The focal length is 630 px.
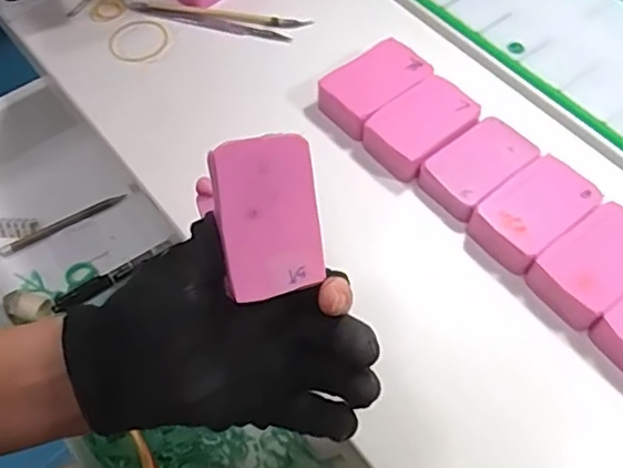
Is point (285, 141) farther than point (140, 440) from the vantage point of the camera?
No

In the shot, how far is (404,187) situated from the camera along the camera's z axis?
0.407 metres

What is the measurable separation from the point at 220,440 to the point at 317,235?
212mm

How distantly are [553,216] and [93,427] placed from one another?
272 mm

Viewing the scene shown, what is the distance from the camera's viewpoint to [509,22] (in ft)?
1.565

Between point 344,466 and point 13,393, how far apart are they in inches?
8.68

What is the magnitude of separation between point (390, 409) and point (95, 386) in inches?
5.87

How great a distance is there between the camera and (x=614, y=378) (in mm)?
339

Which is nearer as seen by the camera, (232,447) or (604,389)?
(604,389)

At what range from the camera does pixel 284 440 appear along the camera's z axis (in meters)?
0.428

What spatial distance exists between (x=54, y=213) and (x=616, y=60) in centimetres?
46.0

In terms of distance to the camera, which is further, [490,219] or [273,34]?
[273,34]

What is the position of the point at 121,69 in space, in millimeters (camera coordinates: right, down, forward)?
(-142, -123, 467)

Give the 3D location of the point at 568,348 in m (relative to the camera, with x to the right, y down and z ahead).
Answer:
(0.144, 0.064, 0.351)

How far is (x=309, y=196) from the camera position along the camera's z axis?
0.288 metres

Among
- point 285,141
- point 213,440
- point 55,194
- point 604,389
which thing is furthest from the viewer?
point 55,194

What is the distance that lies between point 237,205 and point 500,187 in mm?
180

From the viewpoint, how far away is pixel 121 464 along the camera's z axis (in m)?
0.428

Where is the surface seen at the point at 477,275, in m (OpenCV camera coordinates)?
(0.099, 0.025, 0.374)

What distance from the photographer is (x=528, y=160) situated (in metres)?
0.393

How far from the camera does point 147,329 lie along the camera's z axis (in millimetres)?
275

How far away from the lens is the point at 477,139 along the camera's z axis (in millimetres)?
405

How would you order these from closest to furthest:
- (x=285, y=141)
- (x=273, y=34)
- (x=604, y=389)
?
(x=285, y=141)
(x=604, y=389)
(x=273, y=34)
